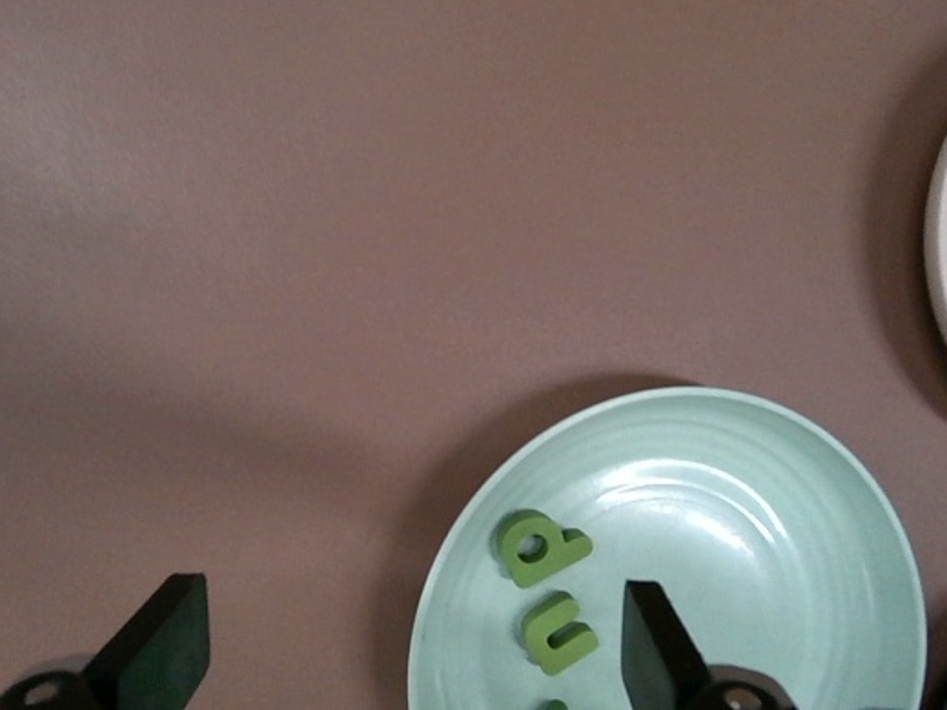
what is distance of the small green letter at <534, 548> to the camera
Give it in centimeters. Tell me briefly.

Somewhere near 26.4 cm.

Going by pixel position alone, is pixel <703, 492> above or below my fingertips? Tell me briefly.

Pixel <703, 492> appears above the fingertips in the photo.

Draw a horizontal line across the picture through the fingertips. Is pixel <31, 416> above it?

Yes.

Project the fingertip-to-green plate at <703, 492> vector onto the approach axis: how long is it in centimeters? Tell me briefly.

Something like 11.1 cm.

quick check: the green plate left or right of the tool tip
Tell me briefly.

Right, that's it.

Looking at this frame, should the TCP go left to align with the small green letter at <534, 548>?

No

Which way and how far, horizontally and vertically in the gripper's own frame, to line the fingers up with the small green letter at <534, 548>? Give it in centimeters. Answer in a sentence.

Go 3.8 cm right and 2.2 cm down.

